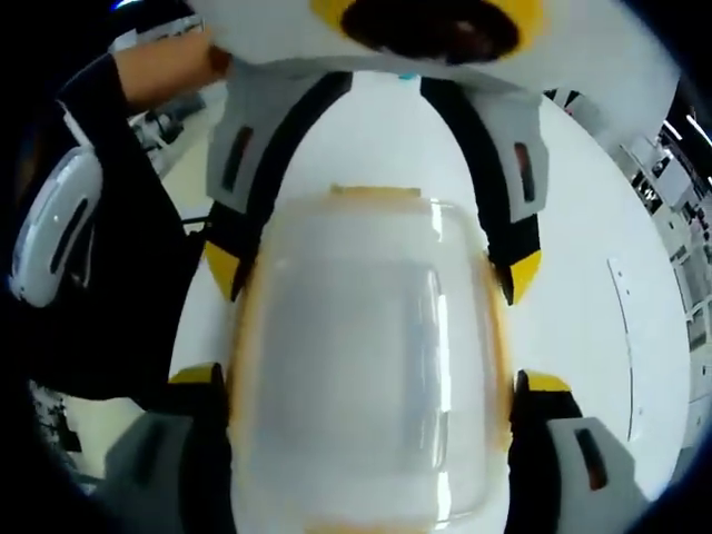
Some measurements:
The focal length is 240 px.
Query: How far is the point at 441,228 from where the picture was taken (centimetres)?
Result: approx. 24.3 centimetres
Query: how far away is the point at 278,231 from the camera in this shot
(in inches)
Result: approx. 9.4 inches
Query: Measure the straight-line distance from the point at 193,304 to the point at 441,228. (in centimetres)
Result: approx. 28.0 centimetres
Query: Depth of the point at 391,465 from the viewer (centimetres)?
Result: approx. 13.4 centimetres
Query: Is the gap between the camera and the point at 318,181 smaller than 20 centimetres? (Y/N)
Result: N
